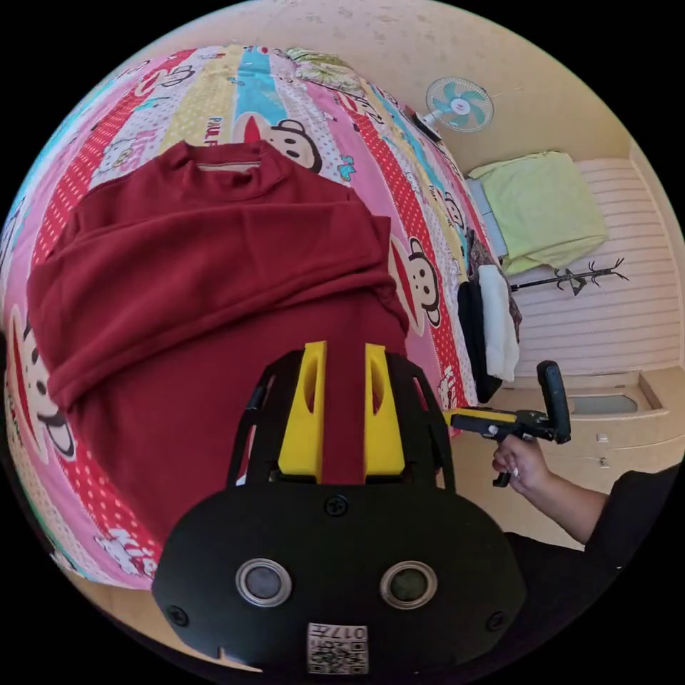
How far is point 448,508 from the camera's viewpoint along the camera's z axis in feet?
0.143

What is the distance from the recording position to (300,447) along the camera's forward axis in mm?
67

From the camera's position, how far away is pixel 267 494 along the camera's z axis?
0.155 feet

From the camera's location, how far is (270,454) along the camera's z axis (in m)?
0.064

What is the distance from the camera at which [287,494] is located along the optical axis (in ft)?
0.158

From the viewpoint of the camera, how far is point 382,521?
42mm

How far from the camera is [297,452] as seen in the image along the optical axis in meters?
0.066

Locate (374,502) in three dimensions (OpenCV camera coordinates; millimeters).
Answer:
(8, 43, 47)

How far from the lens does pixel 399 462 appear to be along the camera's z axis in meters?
0.063

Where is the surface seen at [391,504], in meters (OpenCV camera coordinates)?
(0.013, 0.044, 0.046)

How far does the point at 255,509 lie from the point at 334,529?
0.023m
